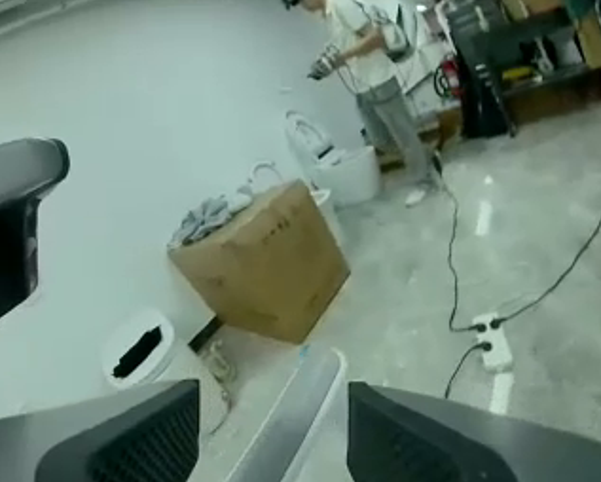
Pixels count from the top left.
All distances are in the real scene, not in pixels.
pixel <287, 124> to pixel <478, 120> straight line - 1.75 meters
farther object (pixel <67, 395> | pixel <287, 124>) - pixel <287, 124>
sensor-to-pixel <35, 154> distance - 0.10 meters
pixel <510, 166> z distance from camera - 1.71 meters
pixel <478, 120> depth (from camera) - 2.34 meters
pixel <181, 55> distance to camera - 1.91 meters
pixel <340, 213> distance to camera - 2.49 meters
